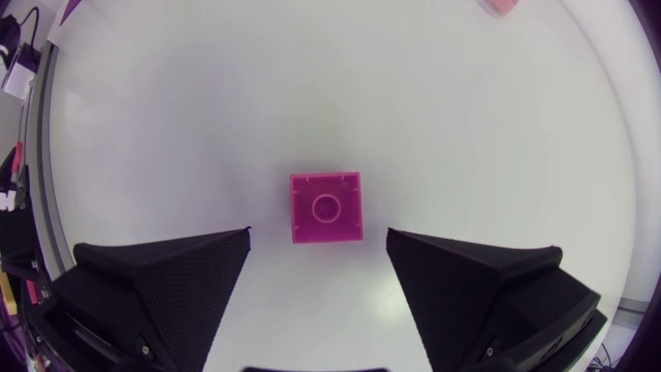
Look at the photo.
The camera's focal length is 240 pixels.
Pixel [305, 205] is two centimetres above the table.
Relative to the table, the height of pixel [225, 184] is zero centimetres.
